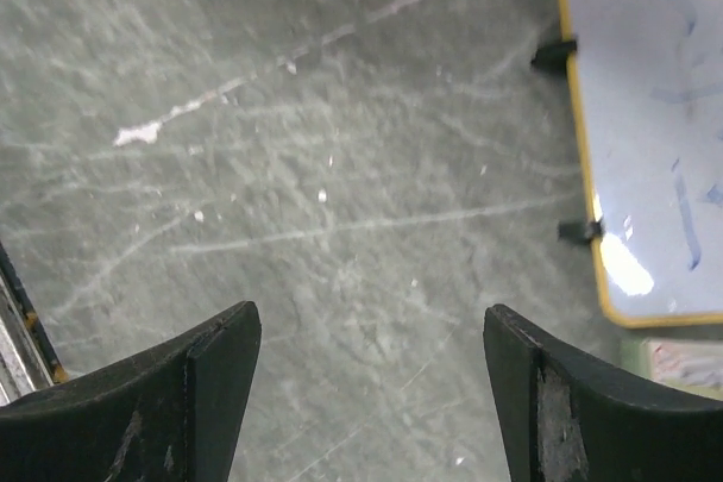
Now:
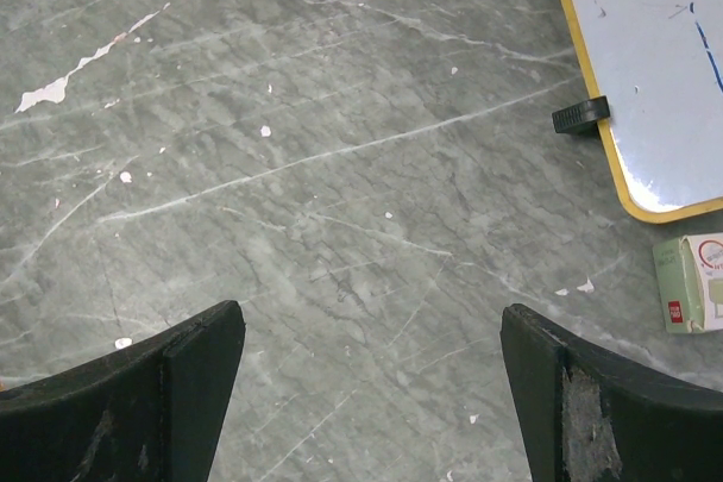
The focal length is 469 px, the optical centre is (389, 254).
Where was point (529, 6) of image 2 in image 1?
[550, 129]
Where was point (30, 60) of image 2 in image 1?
[131, 102]
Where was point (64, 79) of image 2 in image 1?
[158, 123]
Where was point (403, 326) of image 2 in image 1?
[413, 376]
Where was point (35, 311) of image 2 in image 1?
[105, 318]
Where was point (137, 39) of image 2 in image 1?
[225, 101]
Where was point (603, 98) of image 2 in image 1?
[598, 222]
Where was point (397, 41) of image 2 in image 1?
[441, 139]
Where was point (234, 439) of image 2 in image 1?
[260, 452]
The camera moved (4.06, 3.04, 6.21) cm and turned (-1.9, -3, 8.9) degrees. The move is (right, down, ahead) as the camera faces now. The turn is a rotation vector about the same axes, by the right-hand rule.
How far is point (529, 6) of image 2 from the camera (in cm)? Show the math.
Same point in image 1: (550, 129)
Lens distortion: small
Without the rotation = (550, 129) rotated by (1.9, 3, -8.9) degrees = (556, 84)
Shift in y = 84 - 6 = 78 px
Pixels from centre = 84 - 254 = -170 px
Depth = (focal length * move down - pixels from centre * move ahead) / shift = (469 * 3.04 - (-170) * 6.21) / 78 = (1425.76 - (-1055.7)) / 78 = 2481.46 / 78 = 31.8 cm
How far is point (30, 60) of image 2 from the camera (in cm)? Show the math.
Same point in image 1: (131, 102)
Lens distortion: small
Without the rotation = (131, 102) rotated by (1.9, 3, -8.9) degrees = (139, 129)
Shift in x = 139 - 30 = 109 px
Pixels from centre = 139 - 389 = -250 px
Depth = (focal length * move right - pixels from centre * move ahead) / shift = (469 * 4.06 - (-250) * 6.21) / 109 = (1904.14 - (-1552.5)) / 109 = 3456.64 / 109 = 31.7 cm
